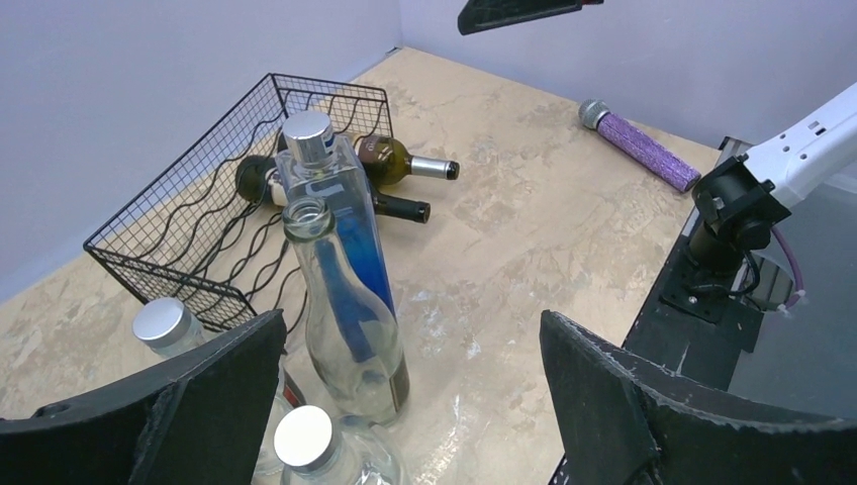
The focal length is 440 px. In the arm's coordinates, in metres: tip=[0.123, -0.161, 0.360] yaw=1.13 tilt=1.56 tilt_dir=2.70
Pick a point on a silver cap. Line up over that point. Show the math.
Silver cap: at (307, 128)
Where the gripper would land: below the picture
Gap right in the picture ≈ -0.081 m
Gap up in the picture ≈ 0.176 m
Picture right, in the arm's axes = (cos(yaw), sin(yaw)) = (cos(1.13), sin(1.13)) = (0.427, 0.904)
Picture up, in the arm's axes = (-sin(yaw), cos(yaw)) = (-0.904, 0.427)
Move = gap right × picture right + gap up × picture up = -0.081 × (0.427, 0.904) + 0.176 × (-0.904, 0.427) = (-0.194, 0.002) m
Target = tip + move = (0.123, -0.161) + (-0.194, 0.002) = (-0.071, -0.159) m
Distance to move = √((-0.194)² + 0.002²) = 0.194 m
Lined up to begin with (within 0.02 m)? 0.194 ≥ 0.02, so no
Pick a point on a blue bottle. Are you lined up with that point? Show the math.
Blue bottle: at (319, 167)
Where the gripper would land: below the picture
Gap right in the picture ≈ -0.078 m
Gap up in the picture ≈ 0.168 m
Picture right, in the arm's axes = (cos(yaw), sin(yaw)) = (cos(1.13), sin(1.13)) = (0.427, 0.904)
Picture up, in the arm's axes = (-sin(yaw), cos(yaw)) = (-0.904, 0.427)
Move = gap right × picture right + gap up × picture up = -0.078 × (0.427, 0.904) + 0.168 × (-0.904, 0.427) = (-0.185, 0.001) m
Target = tip + move = (0.123, -0.161) + (-0.185, 0.001) = (-0.062, -0.160) m
Distance to move = √((-0.185)² + 0.001²) = 0.185 m
Lined up (within 0.02 m)? 0.185 ≥ 0.02, so no
